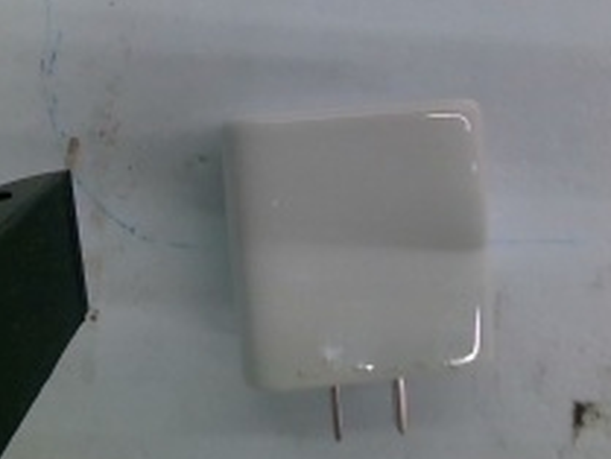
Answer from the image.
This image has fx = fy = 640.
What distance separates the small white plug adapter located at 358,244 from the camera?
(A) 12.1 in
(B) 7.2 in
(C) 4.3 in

C

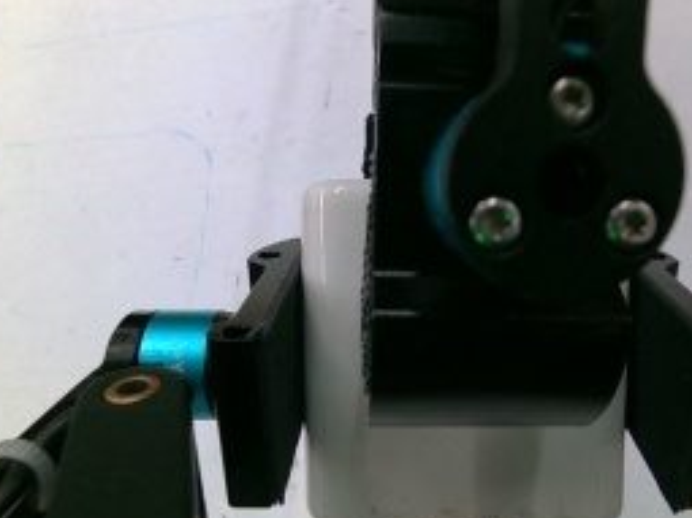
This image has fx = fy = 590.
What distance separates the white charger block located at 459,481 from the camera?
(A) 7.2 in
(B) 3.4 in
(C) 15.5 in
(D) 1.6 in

B

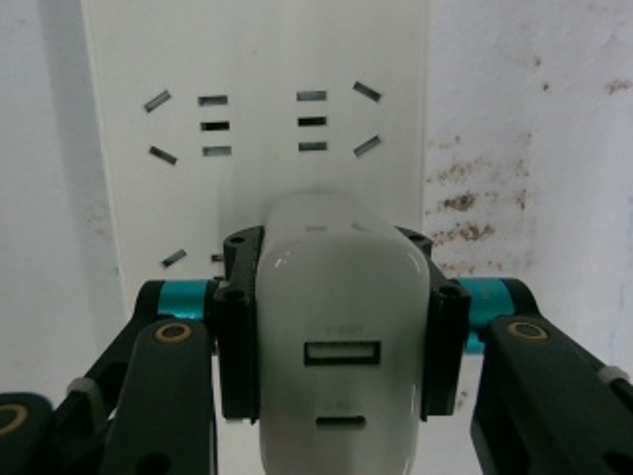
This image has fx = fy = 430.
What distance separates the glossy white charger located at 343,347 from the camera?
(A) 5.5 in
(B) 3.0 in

B

